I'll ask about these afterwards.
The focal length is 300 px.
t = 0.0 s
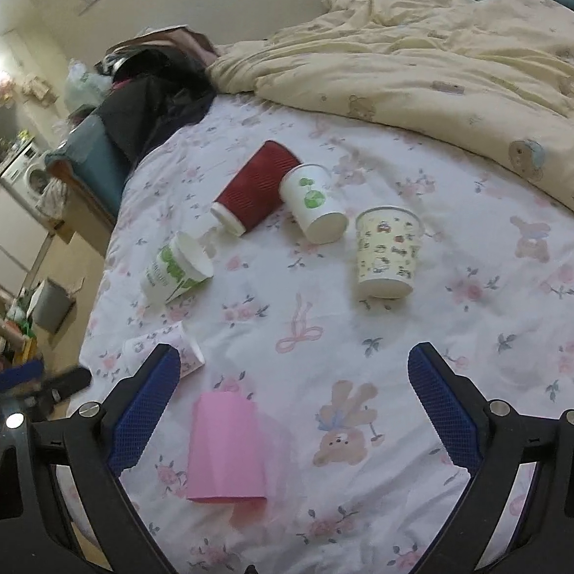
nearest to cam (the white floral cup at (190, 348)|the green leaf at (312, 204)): the white floral cup
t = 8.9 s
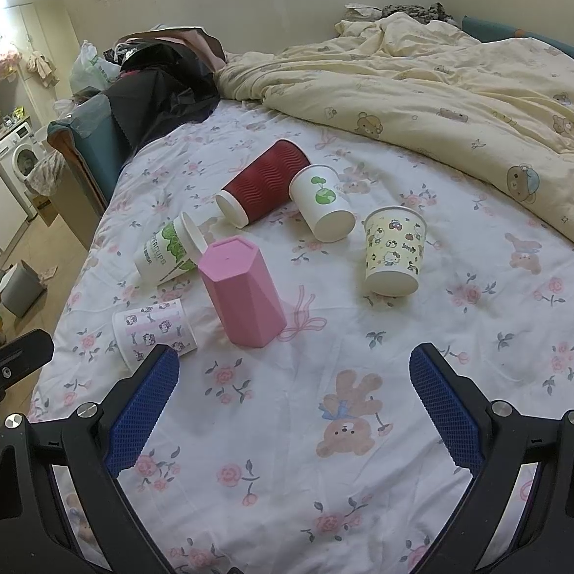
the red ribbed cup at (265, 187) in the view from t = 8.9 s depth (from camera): 39.8 cm
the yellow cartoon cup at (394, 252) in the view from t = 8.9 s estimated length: 9.0 cm
